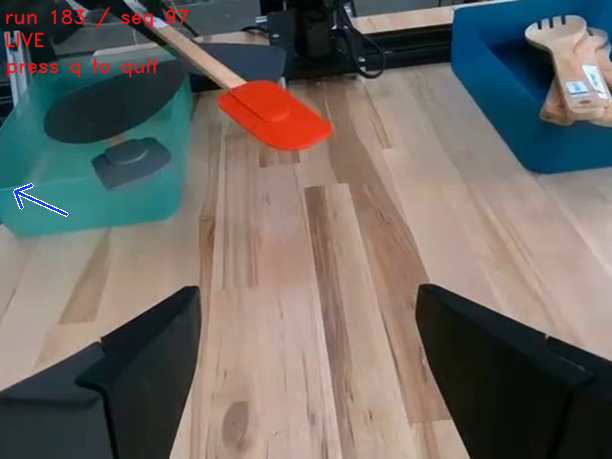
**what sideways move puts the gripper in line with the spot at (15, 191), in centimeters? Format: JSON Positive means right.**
{"right_cm": -24.1}

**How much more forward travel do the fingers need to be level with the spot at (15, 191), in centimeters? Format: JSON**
{"estimate_cm": 25.1}

